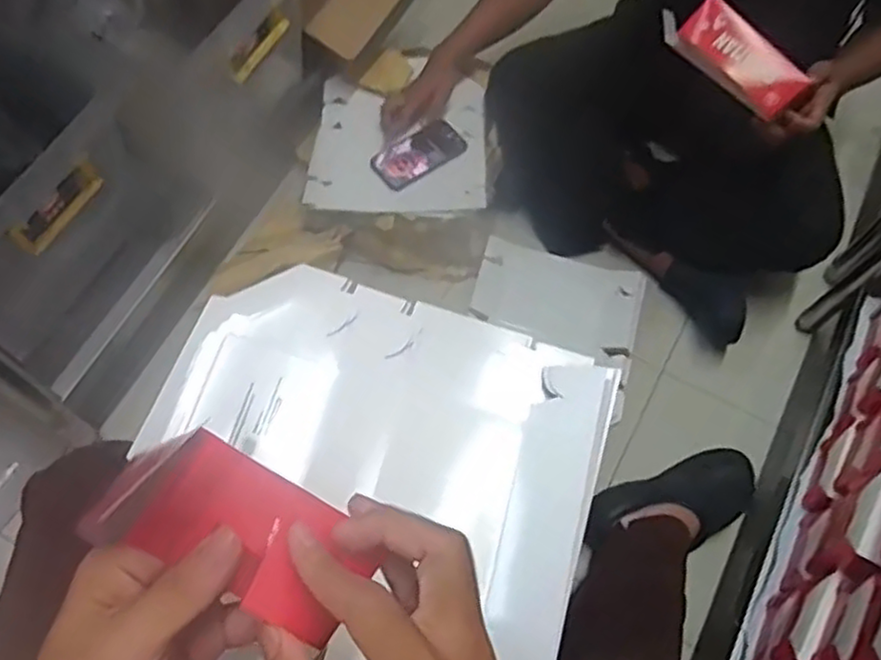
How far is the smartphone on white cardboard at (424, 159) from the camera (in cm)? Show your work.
Edges: (378, 176), (456, 131)
Real span ≈ 16.1 cm
Span in pixels = √((456 − 378)² + (176 − 131)²) = 90 px
Focal length ≈ 700 px
Distance = focal length × real span / span in pixels = 700 × 16.1 / 90 = 125.2 cm
